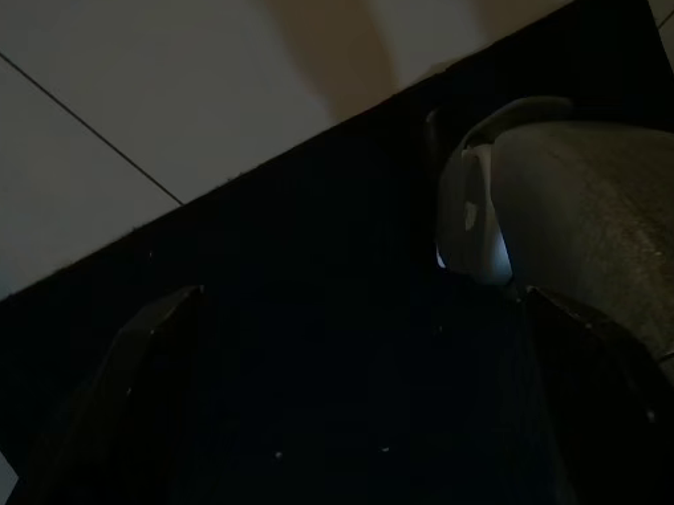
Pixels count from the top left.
1. What is the depth value of point <57, 135>? (Unit: inches) A rough figure will do. Format: JSON
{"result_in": 23}
2. Depth estimate for point <138, 28>, please. (Unit: inches) A rough figure will do. Format: JSON
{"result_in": 22}
3. What's the range from the camera to point <39, 249>? (Unit: inches) A rough figure will do. Format: JSON
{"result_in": 24}
4. Checking: how far is point <90, 104> from my camera right now? (Unit: inches) A rough figure will do. Format: JSON
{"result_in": 22}
5. what is distance of point <90, 19> to the camera
(Unit: inches) A rough figure will do. Format: JSON
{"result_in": 22}
